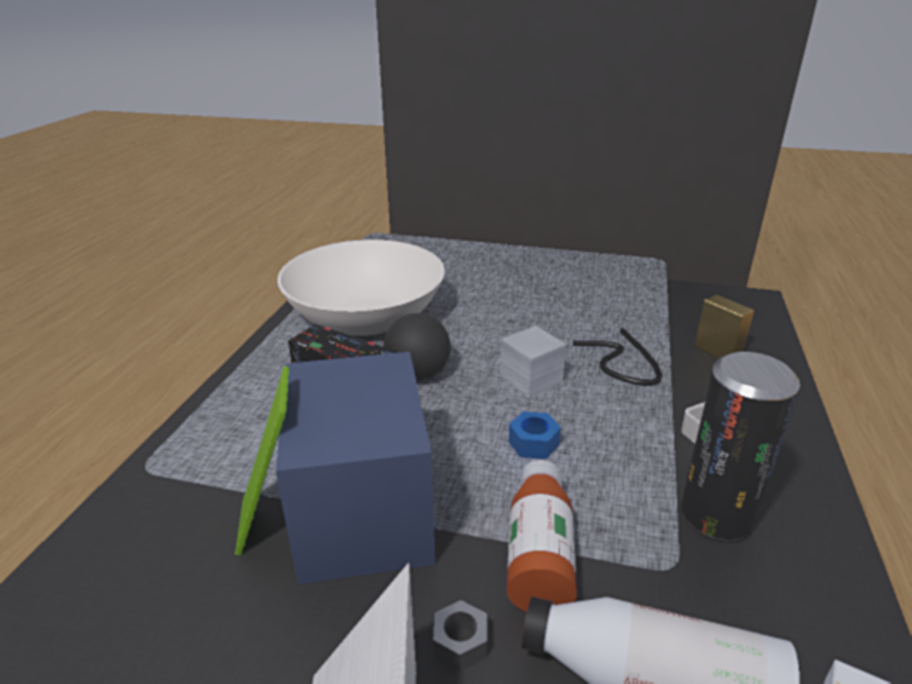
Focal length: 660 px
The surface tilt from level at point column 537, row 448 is 89°.
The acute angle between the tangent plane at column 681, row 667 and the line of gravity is 48°.
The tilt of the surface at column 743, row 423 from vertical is 0°.
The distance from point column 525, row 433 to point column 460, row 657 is 205 mm.
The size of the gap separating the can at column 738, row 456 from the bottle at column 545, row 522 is 87 mm.
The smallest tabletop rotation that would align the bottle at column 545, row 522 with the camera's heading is 7°.
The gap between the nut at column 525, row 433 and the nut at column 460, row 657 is 162 mm.
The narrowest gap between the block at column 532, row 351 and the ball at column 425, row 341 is 49 mm.
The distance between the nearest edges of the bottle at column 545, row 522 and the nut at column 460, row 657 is 19 mm.
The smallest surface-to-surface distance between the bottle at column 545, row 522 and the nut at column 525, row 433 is 43 mm.
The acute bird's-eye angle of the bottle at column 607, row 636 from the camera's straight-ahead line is 73°.
